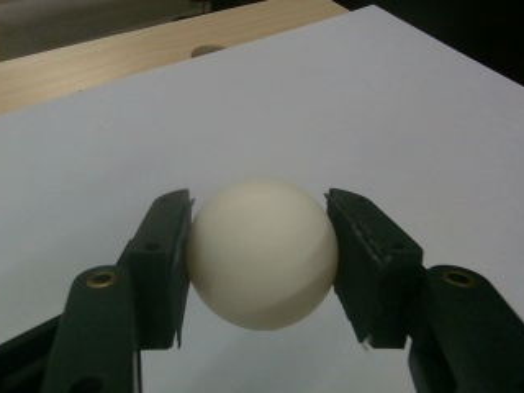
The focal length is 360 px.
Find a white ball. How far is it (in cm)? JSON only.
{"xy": [261, 259], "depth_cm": 7.8}
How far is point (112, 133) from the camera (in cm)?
26.0
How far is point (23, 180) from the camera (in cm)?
22.4
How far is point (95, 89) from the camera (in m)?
0.288
